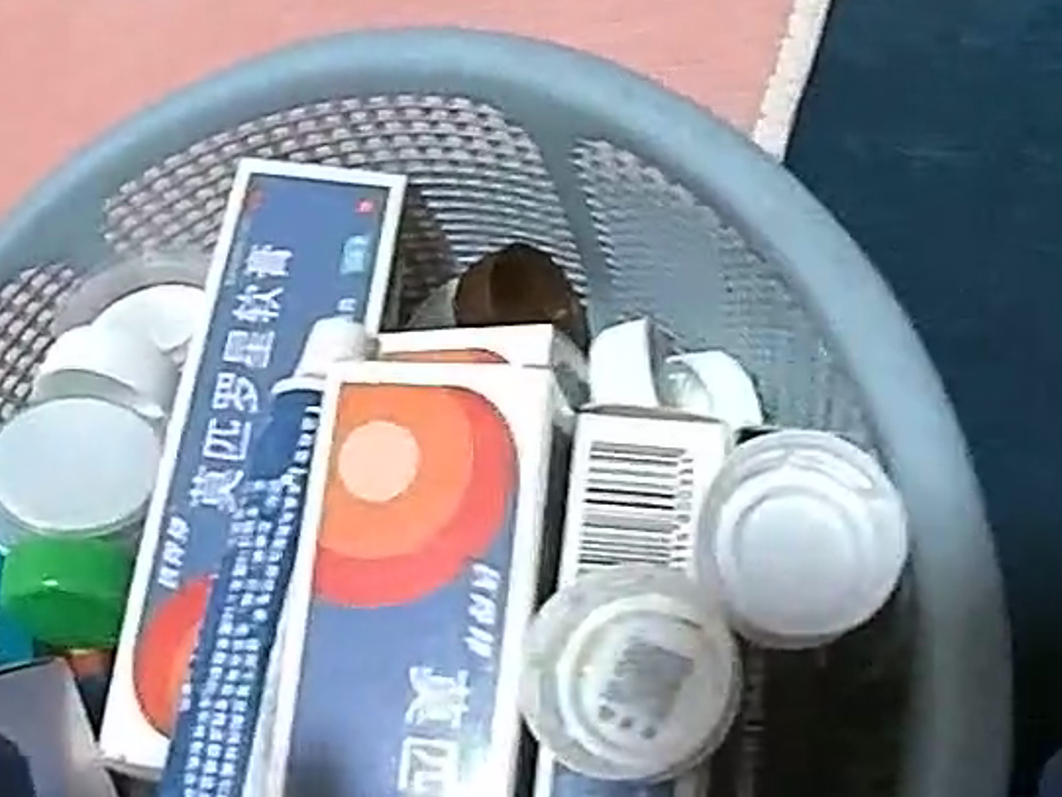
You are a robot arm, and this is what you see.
how wide would u say the white cap @ (803, 521) is -> About 0.029 meters
From the camera's point of view, is the basket or the white cap @ (803, 521) farther away? -> The basket
How far off is the basket @ (519, 140) from the white cap @ (803, 521)? -> About 0.098 meters
